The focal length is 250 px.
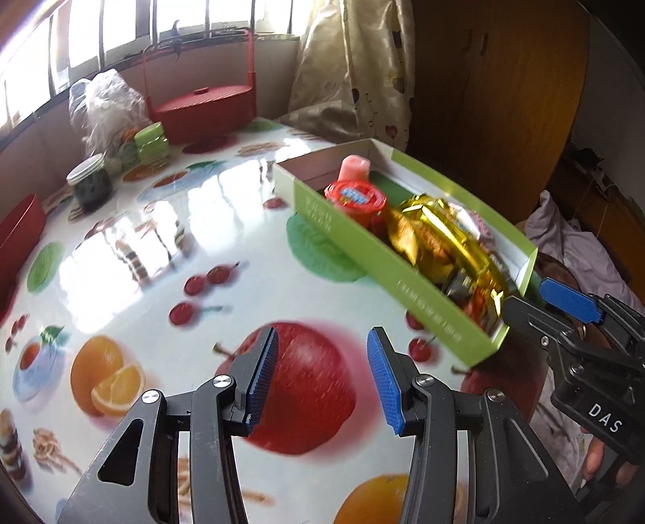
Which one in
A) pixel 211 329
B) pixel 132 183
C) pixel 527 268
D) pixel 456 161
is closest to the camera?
pixel 211 329

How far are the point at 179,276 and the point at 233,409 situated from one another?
146 millimetres

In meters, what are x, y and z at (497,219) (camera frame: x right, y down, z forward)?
(0.184, -0.054, 0.206)

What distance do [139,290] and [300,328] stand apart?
139 millimetres

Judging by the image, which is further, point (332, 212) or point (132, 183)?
point (132, 183)

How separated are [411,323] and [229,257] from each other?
0.15 metres

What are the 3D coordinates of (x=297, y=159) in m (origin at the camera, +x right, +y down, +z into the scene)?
(-0.024, -0.116, 0.239)

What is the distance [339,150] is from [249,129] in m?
0.24

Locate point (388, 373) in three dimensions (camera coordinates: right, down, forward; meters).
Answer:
(0.025, 0.037, 0.083)

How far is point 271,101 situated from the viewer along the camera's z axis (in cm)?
62.1

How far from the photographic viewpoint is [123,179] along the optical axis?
28.5 centimetres

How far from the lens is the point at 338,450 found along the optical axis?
11.1 centimetres

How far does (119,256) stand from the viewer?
0.19 metres

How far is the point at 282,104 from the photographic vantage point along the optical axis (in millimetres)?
649

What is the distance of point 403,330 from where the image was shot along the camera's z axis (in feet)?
0.53

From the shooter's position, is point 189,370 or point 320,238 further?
point 320,238

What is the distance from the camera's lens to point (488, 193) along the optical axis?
2.430 feet

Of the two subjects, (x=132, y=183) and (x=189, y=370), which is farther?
(x=132, y=183)

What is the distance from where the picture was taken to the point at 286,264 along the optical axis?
19.2cm

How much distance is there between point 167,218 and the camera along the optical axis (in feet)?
0.73

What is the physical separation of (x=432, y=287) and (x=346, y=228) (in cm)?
7.8

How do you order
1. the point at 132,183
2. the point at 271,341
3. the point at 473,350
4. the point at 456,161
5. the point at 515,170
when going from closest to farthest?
the point at 271,341 → the point at 473,350 → the point at 132,183 → the point at 515,170 → the point at 456,161

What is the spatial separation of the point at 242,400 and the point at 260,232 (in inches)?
6.54
